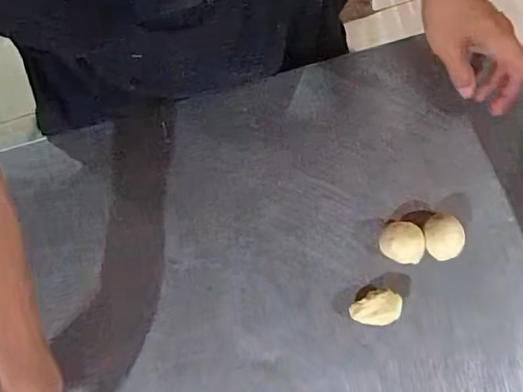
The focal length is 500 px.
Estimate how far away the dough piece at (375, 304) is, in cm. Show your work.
Edge pixels: (349, 307), (403, 306)
Real size ≈ 5.4 cm
Apparent size = √((403 − 349)² + (307 − 306)²) = 54 px
Depth = focal length × real size / apparent size = 500 × 5.4 / 54 = 50.0 cm
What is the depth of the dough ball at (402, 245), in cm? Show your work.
Edge pixels: (378, 242), (425, 242)
Real size ≈ 4.8 cm
Apparent size = 425 − 378 = 47 px
Depth = focal length × real size / apparent size = 500 × 4.8 / 47 = 51.1 cm
